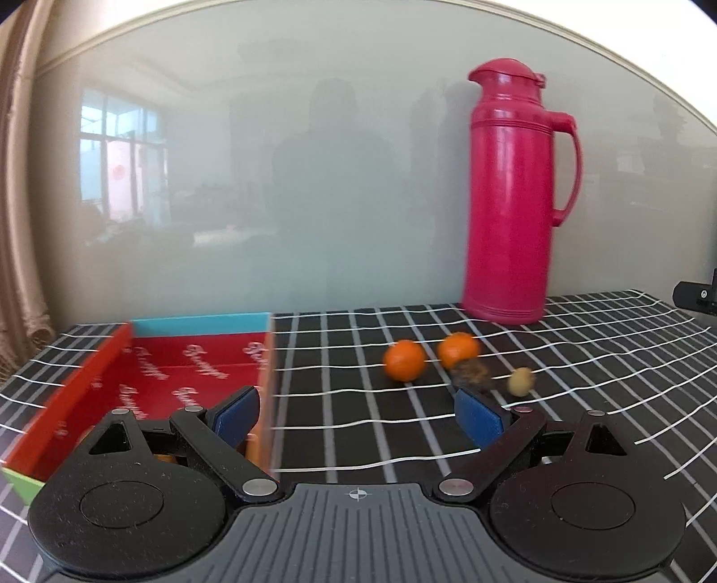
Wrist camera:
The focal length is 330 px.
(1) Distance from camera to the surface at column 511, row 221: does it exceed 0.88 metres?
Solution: No
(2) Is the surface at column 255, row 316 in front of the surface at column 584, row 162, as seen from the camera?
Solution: Yes
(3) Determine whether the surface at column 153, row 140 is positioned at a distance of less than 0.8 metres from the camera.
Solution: Yes
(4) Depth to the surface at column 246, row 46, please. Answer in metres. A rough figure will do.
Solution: 0.38 metres
